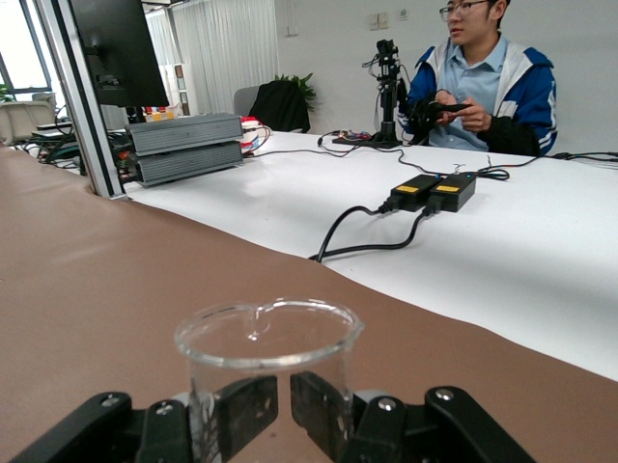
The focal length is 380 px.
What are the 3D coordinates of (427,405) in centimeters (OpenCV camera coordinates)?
(3.2, 4.8, 10.3)

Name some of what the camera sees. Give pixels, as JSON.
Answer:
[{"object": "colourless clear glass beaker", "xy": [263, 362]}]

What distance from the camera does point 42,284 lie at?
42.1cm

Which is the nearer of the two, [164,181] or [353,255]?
[353,255]

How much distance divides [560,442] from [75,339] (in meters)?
0.37

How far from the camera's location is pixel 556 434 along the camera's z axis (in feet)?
0.71

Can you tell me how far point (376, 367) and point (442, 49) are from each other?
1264 millimetres

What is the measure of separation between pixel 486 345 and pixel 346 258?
0.20 m

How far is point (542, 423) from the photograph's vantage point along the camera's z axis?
224 millimetres

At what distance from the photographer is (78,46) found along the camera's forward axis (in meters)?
0.60

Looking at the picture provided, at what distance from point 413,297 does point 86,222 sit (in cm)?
51.5

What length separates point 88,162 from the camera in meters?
0.66

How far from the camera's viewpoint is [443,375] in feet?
0.86

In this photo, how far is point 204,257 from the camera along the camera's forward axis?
0.46 meters

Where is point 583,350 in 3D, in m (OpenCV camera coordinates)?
(0.213, 0.092, 0.290)

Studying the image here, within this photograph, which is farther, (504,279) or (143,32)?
(143,32)

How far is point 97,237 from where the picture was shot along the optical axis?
532 mm

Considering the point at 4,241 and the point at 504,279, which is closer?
the point at 504,279
